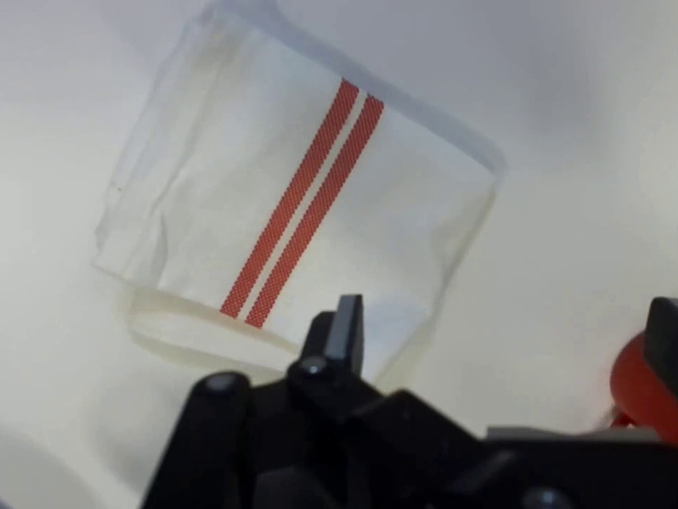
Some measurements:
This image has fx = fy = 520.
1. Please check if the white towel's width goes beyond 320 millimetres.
No.
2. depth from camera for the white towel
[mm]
Roughly 288 millimetres.
